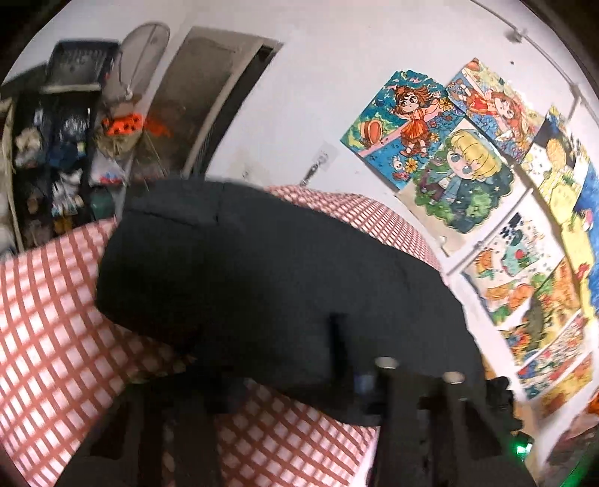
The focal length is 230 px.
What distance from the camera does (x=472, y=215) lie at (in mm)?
508

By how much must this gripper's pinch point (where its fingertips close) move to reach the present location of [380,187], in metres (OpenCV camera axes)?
(0.246, -0.248, 0.491)

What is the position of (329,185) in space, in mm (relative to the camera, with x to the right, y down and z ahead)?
(104, -234, 697)

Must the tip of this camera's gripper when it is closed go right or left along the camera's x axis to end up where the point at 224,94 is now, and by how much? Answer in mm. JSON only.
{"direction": "left", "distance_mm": 288}

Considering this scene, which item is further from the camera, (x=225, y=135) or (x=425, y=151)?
(x=225, y=135)

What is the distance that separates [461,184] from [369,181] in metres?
0.279

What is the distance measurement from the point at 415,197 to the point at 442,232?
0.423 feet

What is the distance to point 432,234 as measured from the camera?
582 millimetres

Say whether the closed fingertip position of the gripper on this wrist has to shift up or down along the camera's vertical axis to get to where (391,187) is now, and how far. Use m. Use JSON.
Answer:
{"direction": "up", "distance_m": 0.245}

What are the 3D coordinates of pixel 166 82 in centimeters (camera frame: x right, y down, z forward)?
(-78.7, -107.5, 92.4)

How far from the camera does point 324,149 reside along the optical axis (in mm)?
677

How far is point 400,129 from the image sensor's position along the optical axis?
550 mm

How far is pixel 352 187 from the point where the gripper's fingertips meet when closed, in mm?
615

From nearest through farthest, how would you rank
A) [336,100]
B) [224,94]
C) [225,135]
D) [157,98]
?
1. [336,100]
2. [224,94]
3. [225,135]
4. [157,98]

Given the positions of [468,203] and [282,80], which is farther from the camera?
[282,80]

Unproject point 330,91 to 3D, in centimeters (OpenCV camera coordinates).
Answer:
(11.4, -56.2, 61.5)

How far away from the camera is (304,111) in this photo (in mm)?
676

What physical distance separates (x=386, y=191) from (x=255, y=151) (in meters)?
0.503

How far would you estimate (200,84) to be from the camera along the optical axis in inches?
30.54

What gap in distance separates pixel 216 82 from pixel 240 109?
17.6cm

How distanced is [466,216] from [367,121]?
16.02 inches

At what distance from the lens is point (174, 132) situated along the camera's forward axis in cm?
92.1

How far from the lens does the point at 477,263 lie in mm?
527

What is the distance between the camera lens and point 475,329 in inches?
21.91

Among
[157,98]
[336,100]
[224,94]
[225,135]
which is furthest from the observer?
[157,98]

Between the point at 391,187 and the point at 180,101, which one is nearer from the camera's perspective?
the point at 391,187

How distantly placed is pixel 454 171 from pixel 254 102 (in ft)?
2.497
